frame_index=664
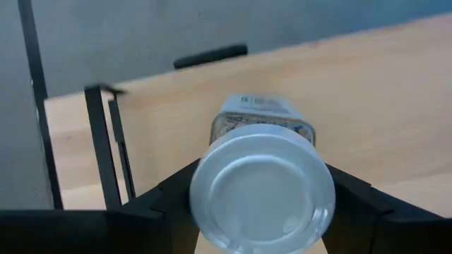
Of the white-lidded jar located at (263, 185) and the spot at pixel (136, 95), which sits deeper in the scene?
That would be the spot at pixel (136, 95).
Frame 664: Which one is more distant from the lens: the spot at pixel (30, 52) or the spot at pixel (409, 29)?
The spot at pixel (30, 52) is the farther one.
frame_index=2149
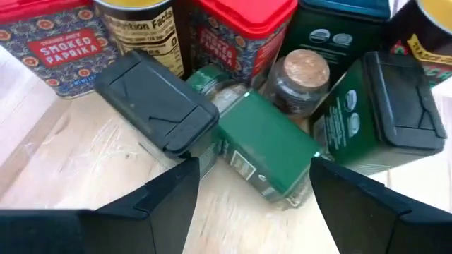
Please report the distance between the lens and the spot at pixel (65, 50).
The spot at pixel (65, 50) sits about 0.150 meters away.
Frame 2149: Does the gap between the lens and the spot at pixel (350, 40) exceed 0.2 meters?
no
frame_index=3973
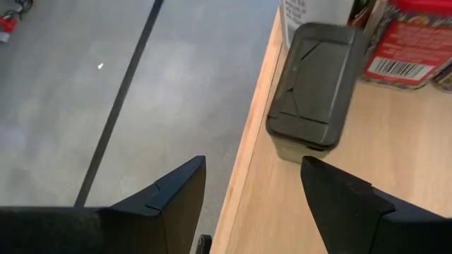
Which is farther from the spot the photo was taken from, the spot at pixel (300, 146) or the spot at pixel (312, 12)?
My answer is the spot at pixel (312, 12).
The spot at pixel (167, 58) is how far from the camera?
The spot at pixel (167, 58) sits about 1.445 meters away.
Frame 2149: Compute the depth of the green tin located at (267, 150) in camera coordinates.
The depth is 0.137 meters.
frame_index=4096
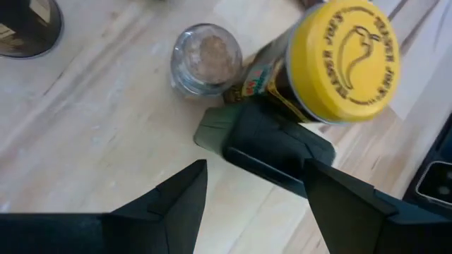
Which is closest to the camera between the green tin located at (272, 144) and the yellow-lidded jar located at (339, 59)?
Pretty sure it's the yellow-lidded jar.
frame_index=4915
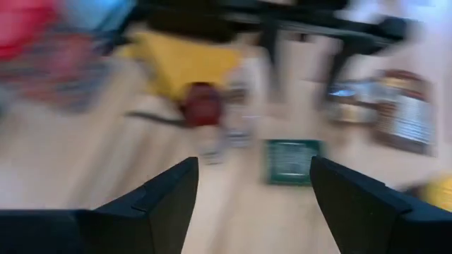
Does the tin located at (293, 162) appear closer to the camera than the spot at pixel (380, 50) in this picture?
no
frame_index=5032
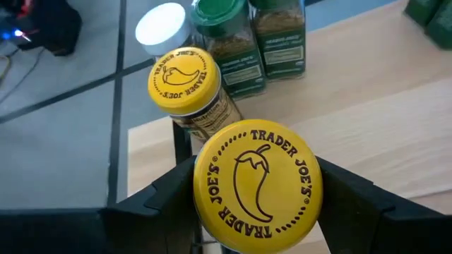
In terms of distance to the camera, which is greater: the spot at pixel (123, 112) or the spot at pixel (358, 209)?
The spot at pixel (123, 112) is deeper.
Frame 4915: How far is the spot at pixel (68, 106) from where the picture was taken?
That's 0.206 meters.
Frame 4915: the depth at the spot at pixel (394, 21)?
Its depth is about 0.215 meters.
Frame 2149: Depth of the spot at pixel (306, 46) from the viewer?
0.163 meters from the camera.
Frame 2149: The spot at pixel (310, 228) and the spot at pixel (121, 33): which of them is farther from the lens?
Farther: the spot at pixel (310, 228)
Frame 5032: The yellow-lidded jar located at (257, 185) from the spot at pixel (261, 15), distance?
0.148 meters
